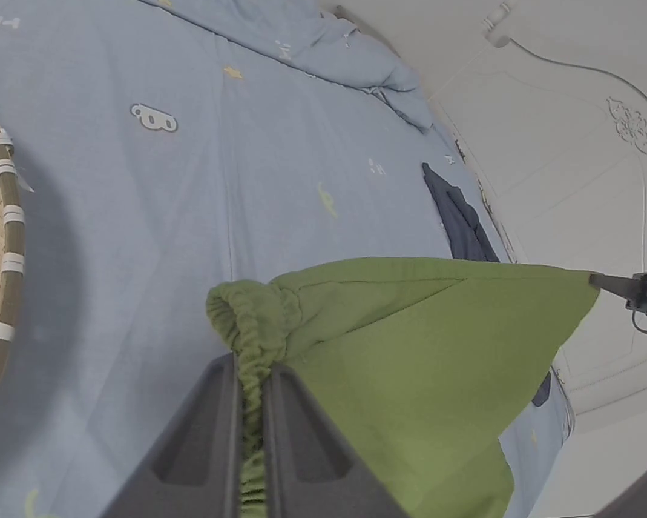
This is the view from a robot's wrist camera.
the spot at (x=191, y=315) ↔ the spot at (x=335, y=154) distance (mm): 352
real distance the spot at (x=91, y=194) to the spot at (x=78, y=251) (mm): 51
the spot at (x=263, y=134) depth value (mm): 376
